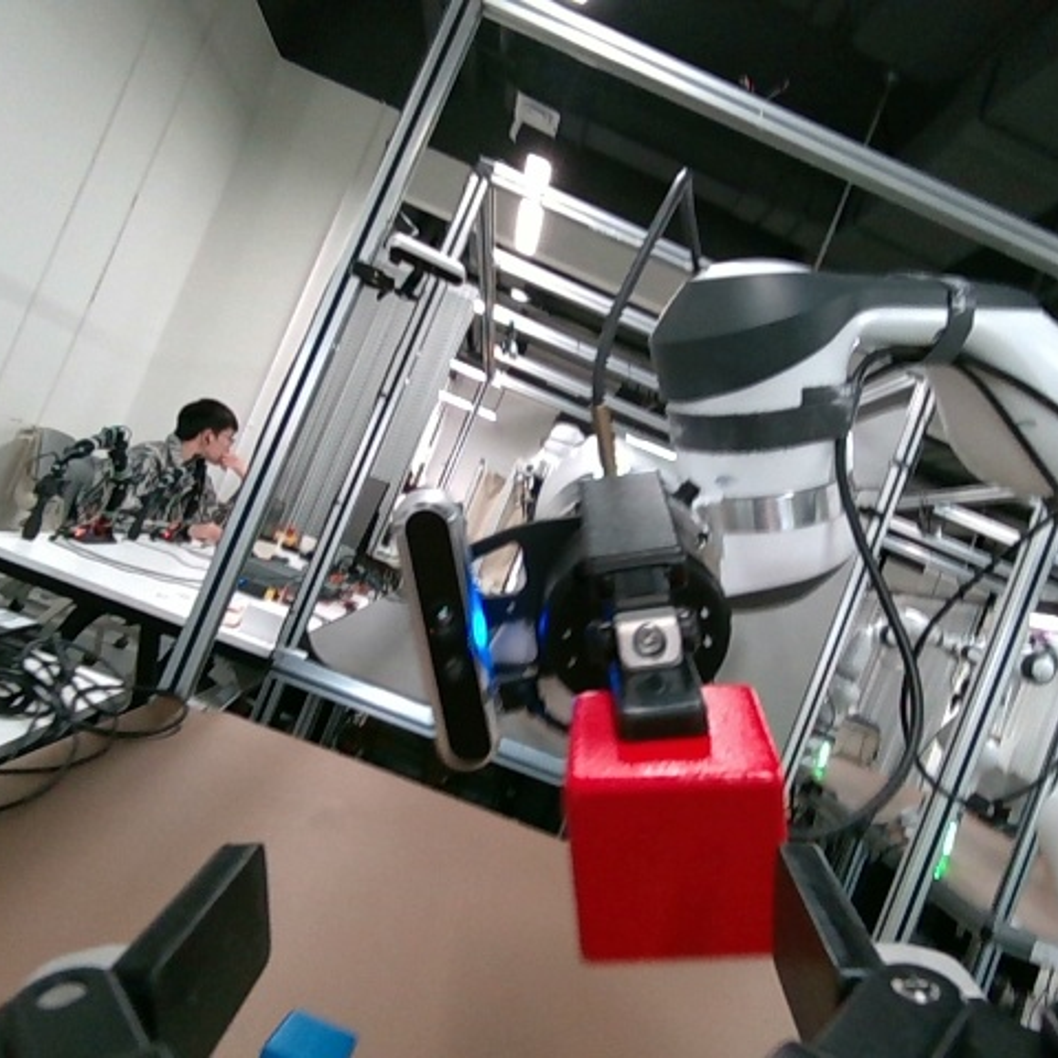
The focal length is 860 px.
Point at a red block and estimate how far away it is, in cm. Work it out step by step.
Location: (675, 821)
Edge pixels: (671, 739), (683, 955)
Span in pixels = sqrt((683 - 671)^2 + (955 - 739)^2) = 216 px
Actual span: about 6.0 cm
Depth = focal length * actual span / span in pixels = 860 * 6.0 / 216 = 23.9 cm
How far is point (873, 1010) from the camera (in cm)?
10.1
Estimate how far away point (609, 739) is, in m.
0.249
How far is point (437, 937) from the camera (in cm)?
87.7
